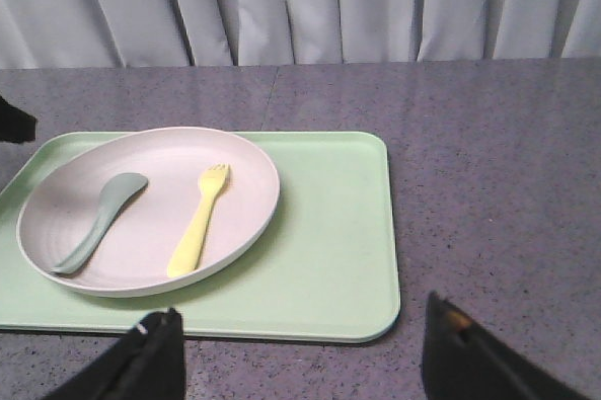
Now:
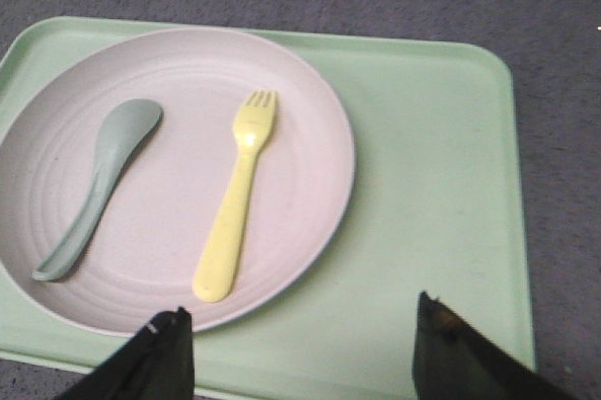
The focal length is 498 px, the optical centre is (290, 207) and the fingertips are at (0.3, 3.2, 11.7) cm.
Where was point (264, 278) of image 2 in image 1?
[217, 262]
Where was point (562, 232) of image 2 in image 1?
[422, 228]
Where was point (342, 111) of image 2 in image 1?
[274, 169]
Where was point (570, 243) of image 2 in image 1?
[427, 234]
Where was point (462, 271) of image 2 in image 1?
[355, 253]
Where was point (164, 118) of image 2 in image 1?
[149, 183]
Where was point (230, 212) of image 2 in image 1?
[194, 229]
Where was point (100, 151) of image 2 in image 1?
[102, 202]
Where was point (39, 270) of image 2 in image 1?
[56, 267]
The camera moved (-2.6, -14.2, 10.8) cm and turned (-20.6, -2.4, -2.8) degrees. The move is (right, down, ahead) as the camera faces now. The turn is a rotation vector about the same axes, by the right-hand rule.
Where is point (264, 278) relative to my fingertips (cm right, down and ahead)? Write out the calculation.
Same point in image 1: (217, 262)
Lens distortion: small
Without the rotation = (217, 262) rotated by (20.6, 2.4, 2.8) degrees = (239, 77)
Disparity in y = 77 - 278 = -201 px
Pixels from centre = 77 - 207 = -130 px
Depth = (focal length · move down - pixels from centre · move ahead) / disparity = (498 · (-14.2) - (-130) · 10.8) / (-201) = (-7071.6 - (-1404)) / (-201) = -5667.6 / (-201) = 28.2 cm
Right of the camera = (x - centre x) · depth / focal length = (264 - 290) · 28.2 / 498 = -1.5 cm
Down from the camera = (y - centre y) · depth / focal length = (278 - 207) · 28.2 / 498 = 4.0 cm
Offset = (right, down, depth) - fingertips = (-1.5, 4.0, 28.2) - (0.3, 3.2, 11.7) = (-1.8, 0.8, 16.5) cm
If I closed now, would that point be between the fingertips? no
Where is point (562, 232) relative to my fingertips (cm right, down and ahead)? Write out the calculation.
Same point in image 1: (422, 228)
Lens distortion: small
Without the rotation = (422, 228) rotated by (20.6, 2.4, 2.8) degrees = (455, 50)
Disparity in y = 50 - 232 = -182 px
Pixels from centre = 50 - 207 = -157 px
Depth = (focal length · move down - pixels from centre · move ahead) / disparity = (498 · (-14.2) - (-157) · 10.8) / (-182) = (-7071.6 - (-1695.6)) / (-182) = -5376 / (-182) = 29.5 cm
Right of the camera = (x - centre x) · depth / focal length = (562 - 290) · 29.5 / 498 = 16.1 cm
Down from the camera = (y - centre y) · depth / focal length = (232 - 207) · 29.5 / 498 = 1.5 cm
Offset = (right, down, depth) - fingertips = (16.1, 1.5, 29.5) - (0.3, 3.2, 11.7) = (15.8, -1.7, 17.8) cm
If I closed now, would that point be between the fingertips? no
